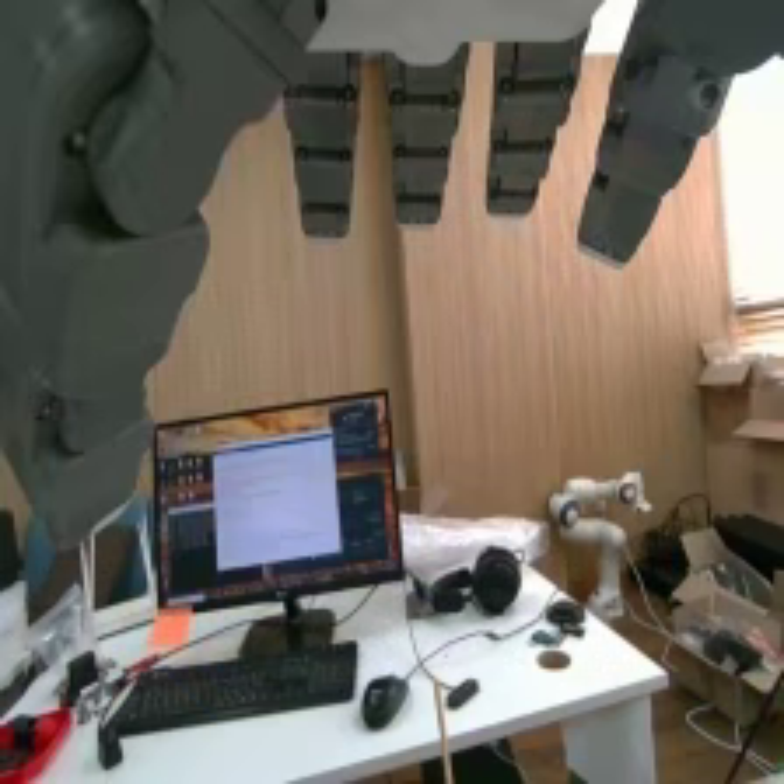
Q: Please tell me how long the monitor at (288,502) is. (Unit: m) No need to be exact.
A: Roughly 0.52 meters.
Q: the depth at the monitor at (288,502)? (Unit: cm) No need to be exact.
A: Close to 105 centimeters.
